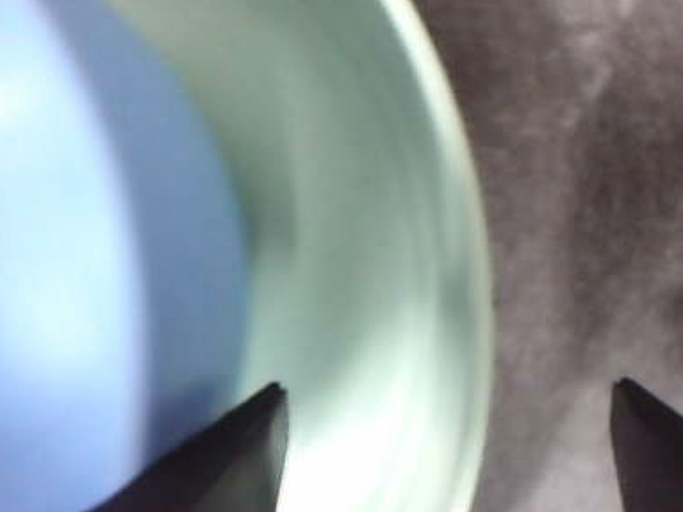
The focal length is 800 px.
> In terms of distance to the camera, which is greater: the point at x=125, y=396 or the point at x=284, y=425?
Out of the point at x=125, y=396 and the point at x=284, y=425, the one further from the camera is the point at x=284, y=425.
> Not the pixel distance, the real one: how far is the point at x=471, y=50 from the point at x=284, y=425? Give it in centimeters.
The point at x=471, y=50 and the point at x=284, y=425 are 7 centimetres apart.
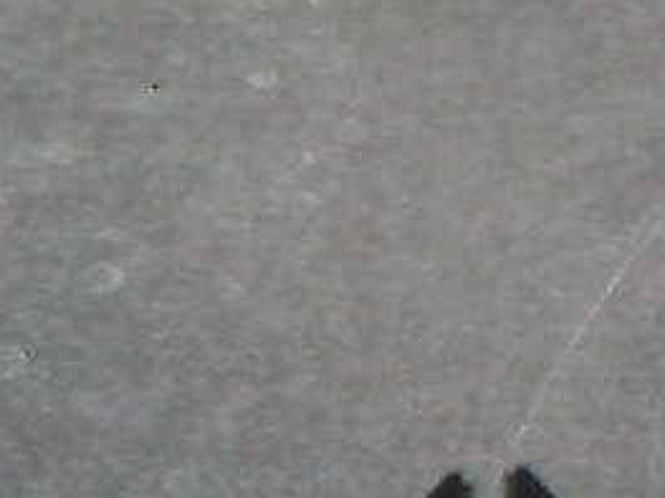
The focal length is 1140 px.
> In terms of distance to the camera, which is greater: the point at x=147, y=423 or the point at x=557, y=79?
Out of the point at x=147, y=423 and the point at x=557, y=79, the one further from the camera is the point at x=557, y=79.
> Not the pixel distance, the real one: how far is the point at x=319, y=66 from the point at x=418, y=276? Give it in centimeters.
The point at x=319, y=66 and the point at x=418, y=276 are 15 centimetres apart.
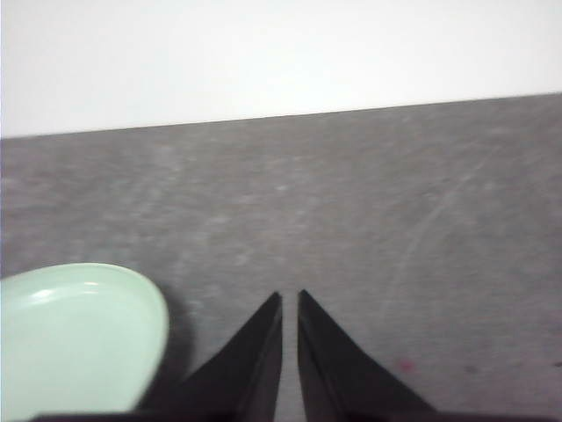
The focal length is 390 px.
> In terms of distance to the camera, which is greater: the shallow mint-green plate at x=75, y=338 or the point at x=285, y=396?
Out of the shallow mint-green plate at x=75, y=338 and the point at x=285, y=396, the one further from the camera is the shallow mint-green plate at x=75, y=338.
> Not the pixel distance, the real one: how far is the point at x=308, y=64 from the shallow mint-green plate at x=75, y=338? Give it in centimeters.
The point at x=308, y=64 and the shallow mint-green plate at x=75, y=338 are 52 centimetres apart.
